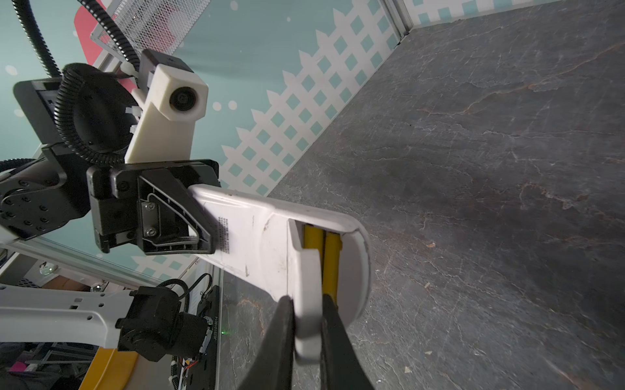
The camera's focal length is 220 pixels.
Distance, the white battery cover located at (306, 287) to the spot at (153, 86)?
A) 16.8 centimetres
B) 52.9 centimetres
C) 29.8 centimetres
A

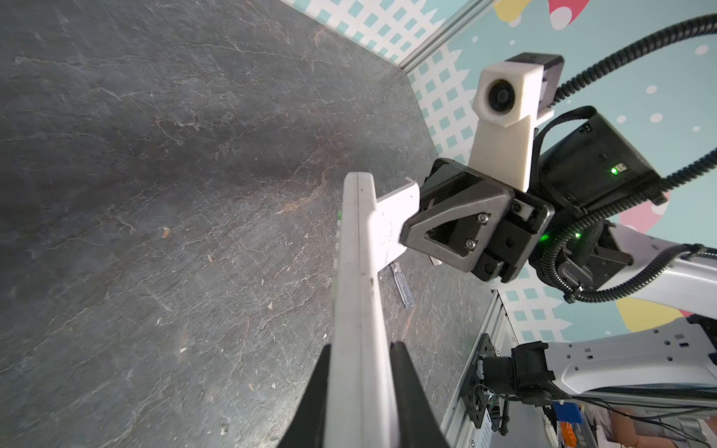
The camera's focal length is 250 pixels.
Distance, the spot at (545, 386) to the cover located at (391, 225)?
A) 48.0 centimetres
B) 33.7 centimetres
A

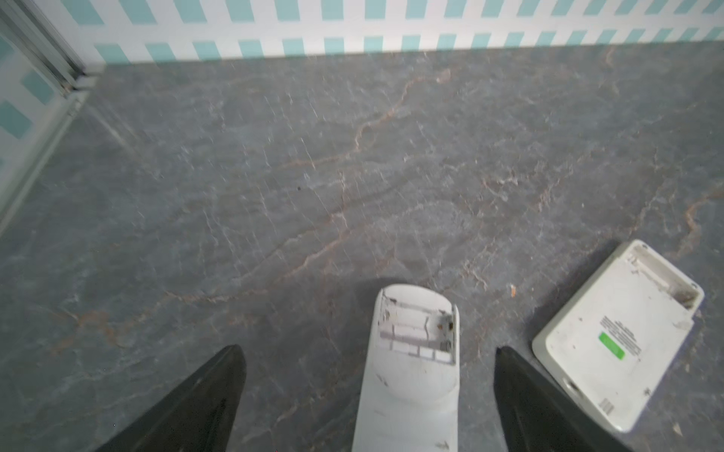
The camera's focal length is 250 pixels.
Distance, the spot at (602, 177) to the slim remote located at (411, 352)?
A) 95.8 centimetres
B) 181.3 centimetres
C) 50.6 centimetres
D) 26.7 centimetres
D

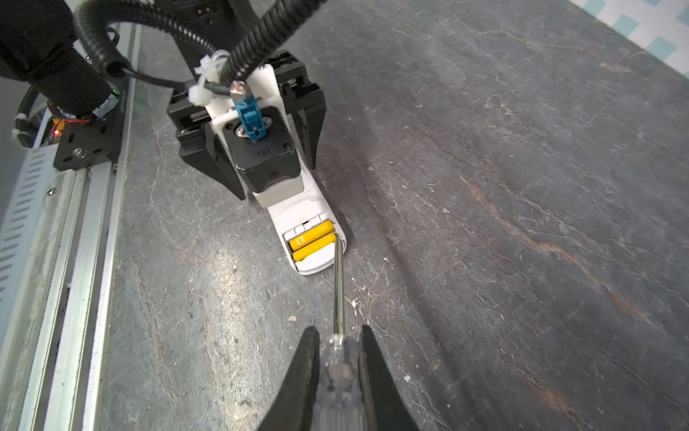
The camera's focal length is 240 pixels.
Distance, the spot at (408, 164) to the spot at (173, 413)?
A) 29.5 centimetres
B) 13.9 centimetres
A

